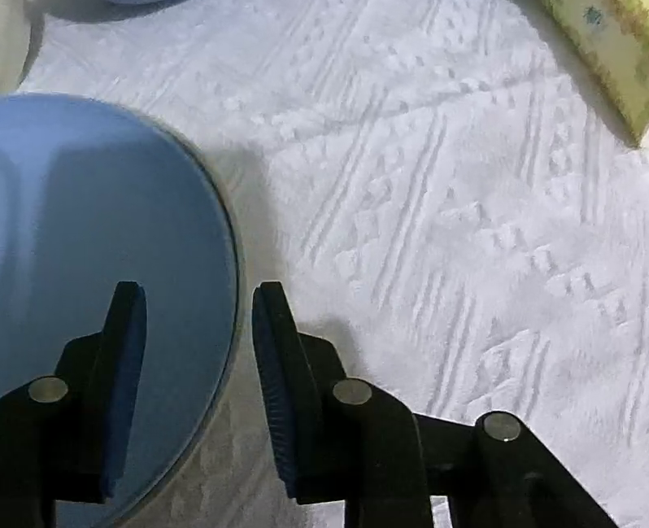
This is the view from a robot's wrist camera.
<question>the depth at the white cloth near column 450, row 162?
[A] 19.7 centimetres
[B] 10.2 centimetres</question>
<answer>A</answer>
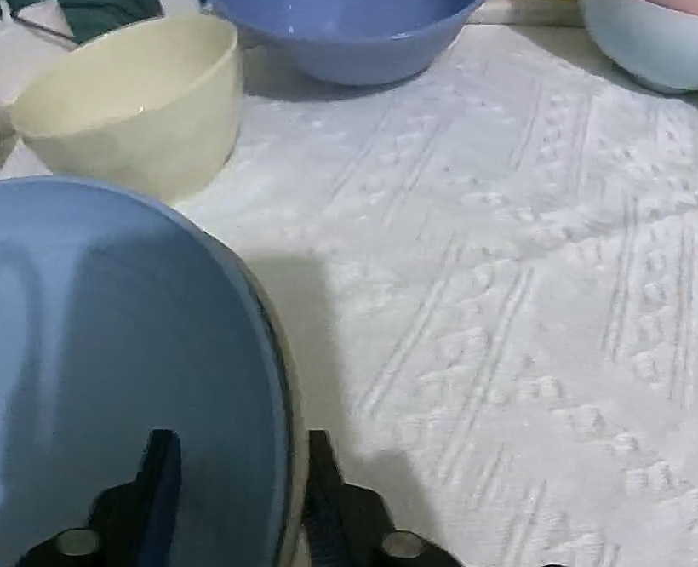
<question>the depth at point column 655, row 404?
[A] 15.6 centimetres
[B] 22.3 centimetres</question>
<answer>A</answer>
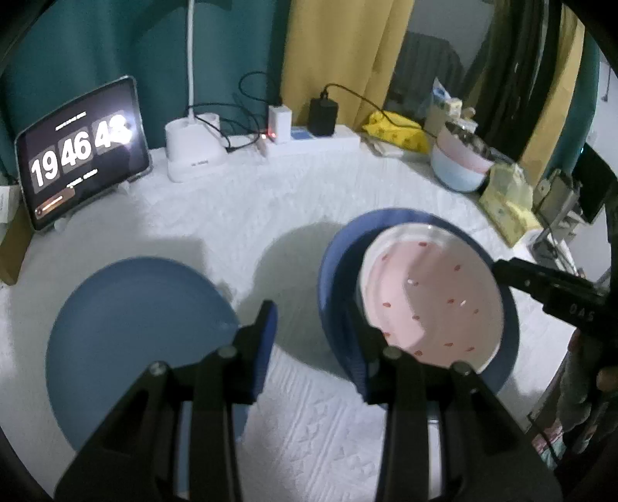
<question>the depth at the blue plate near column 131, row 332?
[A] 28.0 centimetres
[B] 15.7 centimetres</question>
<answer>B</answer>
